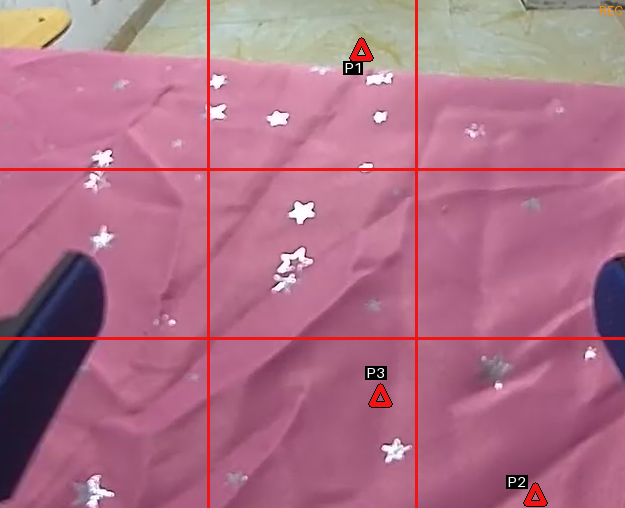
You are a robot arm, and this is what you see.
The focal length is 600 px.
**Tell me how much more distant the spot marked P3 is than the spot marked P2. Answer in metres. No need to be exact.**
0.03 meters.

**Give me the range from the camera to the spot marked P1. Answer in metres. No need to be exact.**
1.77 meters.

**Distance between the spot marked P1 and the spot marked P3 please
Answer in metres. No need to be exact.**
1.74 meters.

